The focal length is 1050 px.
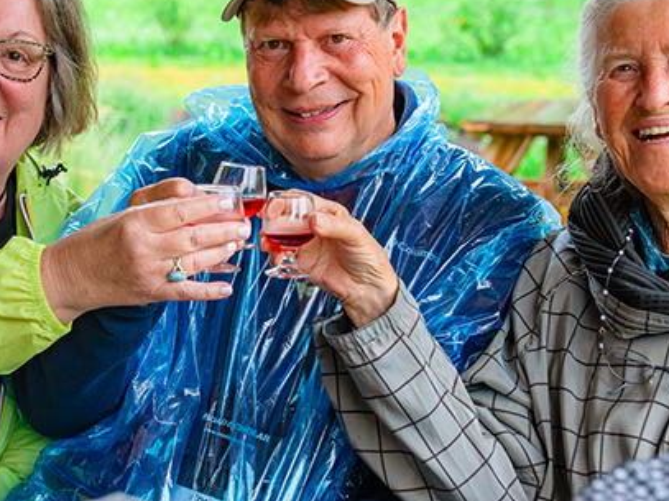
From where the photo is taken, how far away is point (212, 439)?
229cm

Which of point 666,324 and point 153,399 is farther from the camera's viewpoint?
point 153,399

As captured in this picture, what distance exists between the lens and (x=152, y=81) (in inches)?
344

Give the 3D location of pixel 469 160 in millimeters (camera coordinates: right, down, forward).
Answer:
(310, -209, 2435)

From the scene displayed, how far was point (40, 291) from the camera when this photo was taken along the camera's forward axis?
1855mm

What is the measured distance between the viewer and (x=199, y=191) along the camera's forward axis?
6.35ft

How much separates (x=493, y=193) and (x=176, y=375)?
83 centimetres

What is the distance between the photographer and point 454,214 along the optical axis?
234 centimetres

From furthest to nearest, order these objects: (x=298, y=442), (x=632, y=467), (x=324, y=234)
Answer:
1. (x=298, y=442)
2. (x=324, y=234)
3. (x=632, y=467)

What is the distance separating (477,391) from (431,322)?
18cm

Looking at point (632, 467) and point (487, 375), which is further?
point (487, 375)

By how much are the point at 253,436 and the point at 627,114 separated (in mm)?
1012

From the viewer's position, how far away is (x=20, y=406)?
2.47 m

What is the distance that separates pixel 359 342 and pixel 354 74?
0.71 m

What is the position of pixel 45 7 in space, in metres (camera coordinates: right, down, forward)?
(-0.69, -0.58, 2.47)

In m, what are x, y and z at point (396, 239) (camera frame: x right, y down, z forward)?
(0.14, -0.03, 2.33)

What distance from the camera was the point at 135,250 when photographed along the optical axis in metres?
1.81

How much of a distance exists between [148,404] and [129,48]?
24.8 ft

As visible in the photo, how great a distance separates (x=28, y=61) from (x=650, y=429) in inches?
62.7

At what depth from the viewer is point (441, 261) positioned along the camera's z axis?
2.30 meters

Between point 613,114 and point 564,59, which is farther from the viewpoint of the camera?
point 564,59

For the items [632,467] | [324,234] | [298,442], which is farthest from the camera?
[298,442]

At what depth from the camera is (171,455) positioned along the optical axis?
232 cm
